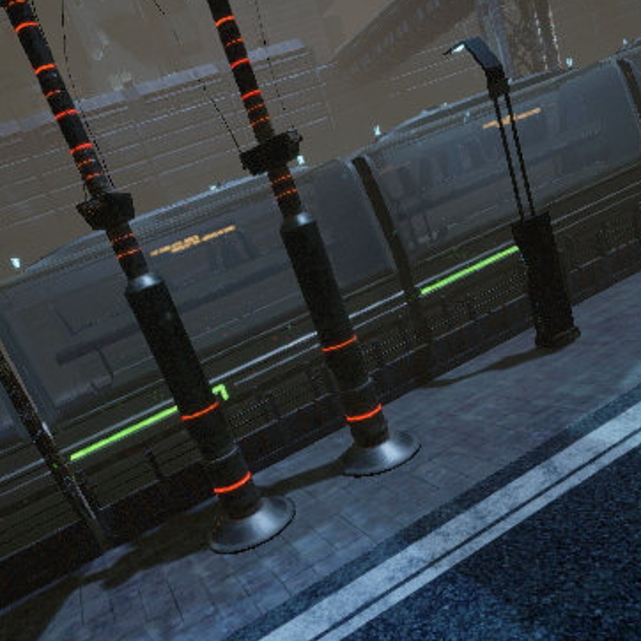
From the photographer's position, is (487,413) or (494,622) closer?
(494,622)

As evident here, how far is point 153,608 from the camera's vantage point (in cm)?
696

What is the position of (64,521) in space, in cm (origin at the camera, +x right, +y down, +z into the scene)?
(-493, 389, 1023)

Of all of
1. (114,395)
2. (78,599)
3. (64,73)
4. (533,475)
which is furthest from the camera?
(64,73)

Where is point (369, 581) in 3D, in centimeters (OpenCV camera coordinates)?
(56, 298, 607)

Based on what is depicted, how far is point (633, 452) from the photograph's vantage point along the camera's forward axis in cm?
688

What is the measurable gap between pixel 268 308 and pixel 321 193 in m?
3.92

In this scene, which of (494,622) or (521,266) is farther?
(521,266)

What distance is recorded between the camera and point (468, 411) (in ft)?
31.8

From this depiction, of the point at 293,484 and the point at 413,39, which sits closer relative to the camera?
the point at 293,484

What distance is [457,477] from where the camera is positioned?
25.2ft

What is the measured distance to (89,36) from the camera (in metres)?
44.9

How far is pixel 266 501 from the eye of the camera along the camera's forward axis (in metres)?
8.30

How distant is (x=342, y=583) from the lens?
20.3ft

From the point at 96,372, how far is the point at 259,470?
28.1ft

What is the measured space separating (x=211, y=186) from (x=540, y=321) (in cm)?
2811

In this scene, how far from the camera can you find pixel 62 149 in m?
32.4

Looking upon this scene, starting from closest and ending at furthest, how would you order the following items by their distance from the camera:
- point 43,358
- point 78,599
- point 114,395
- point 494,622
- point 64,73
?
point 494,622 → point 78,599 → point 114,395 → point 43,358 → point 64,73

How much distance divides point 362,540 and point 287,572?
1033mm

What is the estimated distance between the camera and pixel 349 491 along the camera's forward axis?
832cm

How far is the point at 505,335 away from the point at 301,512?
667 cm

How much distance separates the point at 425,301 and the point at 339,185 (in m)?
3.33

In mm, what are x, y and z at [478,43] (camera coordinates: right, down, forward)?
(2669, -4570, 10713)
